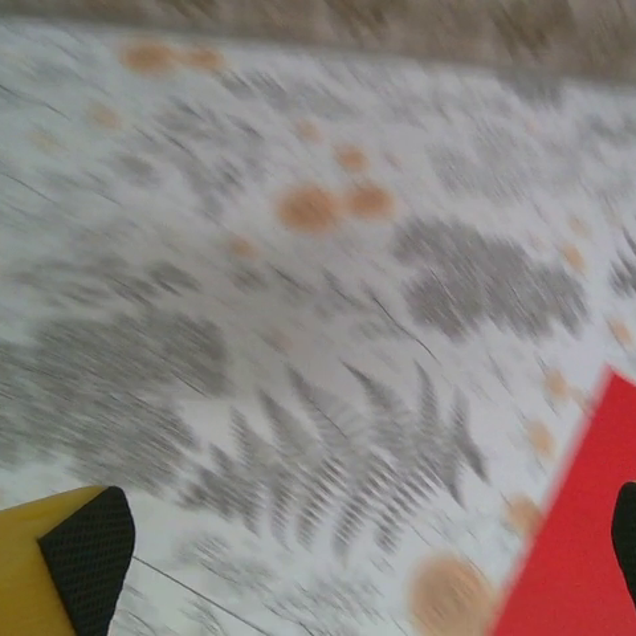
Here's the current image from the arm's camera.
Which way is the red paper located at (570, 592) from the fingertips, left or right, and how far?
10.2 centimetres to the right.

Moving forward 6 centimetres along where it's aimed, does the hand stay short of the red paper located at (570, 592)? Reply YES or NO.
YES.

